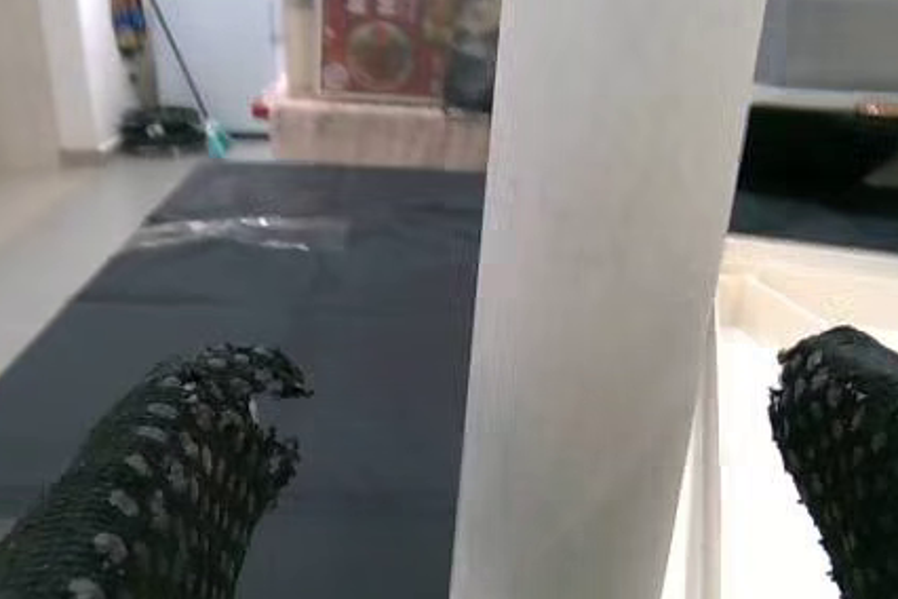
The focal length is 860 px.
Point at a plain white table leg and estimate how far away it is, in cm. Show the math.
Position in the image: (587, 308)
Edge pixels: (475, 317), (706, 340)
Apparent span = √((706 - 475)² + (340 - 317)²) = 232 px
Actual span ≈ 3.2 cm
Distance = focal length · actual span / apparent span = 860 · 3.2 / 232 = 11.9 cm
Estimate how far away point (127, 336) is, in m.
0.500
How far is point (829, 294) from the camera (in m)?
0.550
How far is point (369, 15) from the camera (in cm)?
116.3
